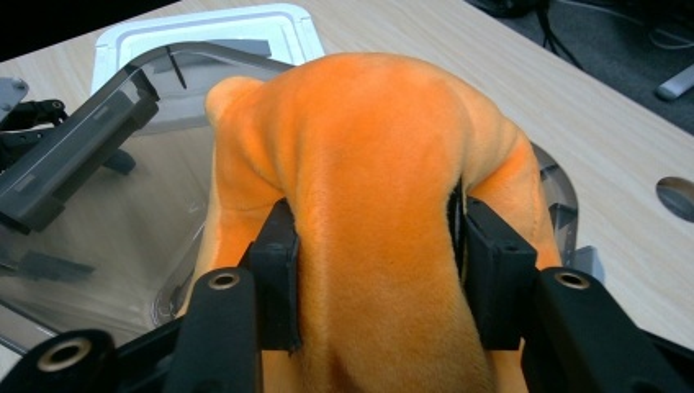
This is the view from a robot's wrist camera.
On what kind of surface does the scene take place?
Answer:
The scene takes place on a light-coloured tabletop with a wood-grain finish.
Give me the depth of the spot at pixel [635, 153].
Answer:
Measured from the camera, the spot at pixel [635, 153] is 0.341 m away.
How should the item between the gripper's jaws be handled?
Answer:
It should be held with a gentle but secure grip, as its soft fabric body can deform or slip.
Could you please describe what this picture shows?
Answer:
The picture shows a black two-jaw gripper around a soft orange plush item, with a transparent container and a white plastic item behind it.
